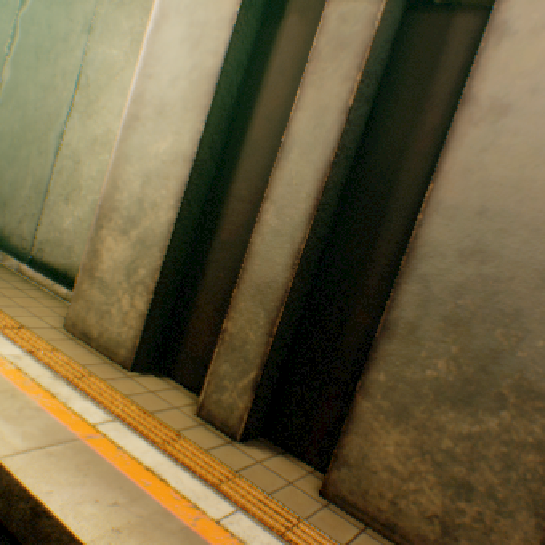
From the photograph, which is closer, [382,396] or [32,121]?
[382,396]

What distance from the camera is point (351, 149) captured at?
14.8 ft

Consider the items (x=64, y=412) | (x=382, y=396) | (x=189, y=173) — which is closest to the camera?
(x=382, y=396)

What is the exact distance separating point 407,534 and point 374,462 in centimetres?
56

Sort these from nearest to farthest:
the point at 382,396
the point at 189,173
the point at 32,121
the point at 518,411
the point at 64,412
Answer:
1. the point at 518,411
2. the point at 382,396
3. the point at 64,412
4. the point at 189,173
5. the point at 32,121

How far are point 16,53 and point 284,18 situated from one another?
18.3 ft

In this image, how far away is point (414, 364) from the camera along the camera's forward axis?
3.81 meters

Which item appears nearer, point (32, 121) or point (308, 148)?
point (308, 148)

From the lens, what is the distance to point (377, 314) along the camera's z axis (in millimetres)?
4376

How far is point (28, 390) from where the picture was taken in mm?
4436

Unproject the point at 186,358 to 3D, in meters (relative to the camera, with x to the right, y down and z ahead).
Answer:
(-0.90, 0.93, 5.53)

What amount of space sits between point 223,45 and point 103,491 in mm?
4076

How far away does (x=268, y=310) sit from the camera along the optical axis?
456 centimetres

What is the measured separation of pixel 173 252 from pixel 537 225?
3.44m

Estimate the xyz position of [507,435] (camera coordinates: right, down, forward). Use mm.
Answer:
(1619, 1121, 3416)

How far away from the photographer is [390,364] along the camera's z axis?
3.92 metres

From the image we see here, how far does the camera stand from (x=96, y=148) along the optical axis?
24.1 feet

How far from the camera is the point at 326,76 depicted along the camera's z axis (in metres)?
4.42

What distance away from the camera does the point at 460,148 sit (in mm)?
3753

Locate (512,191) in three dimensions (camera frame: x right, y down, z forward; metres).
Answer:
(1.69, -0.56, 3.53)

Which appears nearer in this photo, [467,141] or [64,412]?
[467,141]

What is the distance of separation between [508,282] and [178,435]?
2.92 m

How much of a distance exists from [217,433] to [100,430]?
1046 mm
